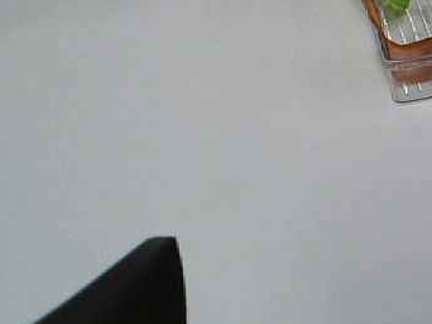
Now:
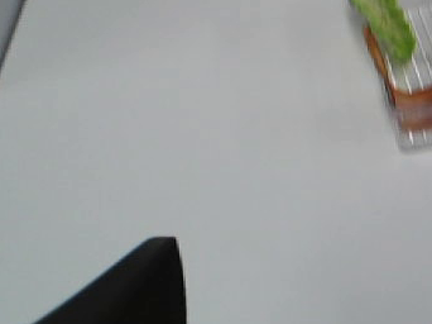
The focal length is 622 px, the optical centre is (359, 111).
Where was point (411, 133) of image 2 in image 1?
[406, 86]
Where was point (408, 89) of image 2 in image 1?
[403, 41]
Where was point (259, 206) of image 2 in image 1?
[250, 160]
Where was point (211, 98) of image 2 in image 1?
[201, 52]
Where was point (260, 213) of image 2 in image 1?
[252, 166]
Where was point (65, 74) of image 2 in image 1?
[50, 28]
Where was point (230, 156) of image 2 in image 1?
[220, 110]
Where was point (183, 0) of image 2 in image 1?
out of view
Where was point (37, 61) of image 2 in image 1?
[21, 15]
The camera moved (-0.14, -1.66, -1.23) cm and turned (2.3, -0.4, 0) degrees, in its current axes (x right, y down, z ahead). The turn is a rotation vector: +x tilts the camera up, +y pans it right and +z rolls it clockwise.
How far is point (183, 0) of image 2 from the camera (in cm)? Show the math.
In image 1: out of view, so can't triangulate
Depth by eye ≈ 64.6 cm
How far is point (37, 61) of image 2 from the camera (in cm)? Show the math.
In image 1: (21, 15)
Lens distortion: too large to triangulate
Depth by eye ≈ 59.5 cm
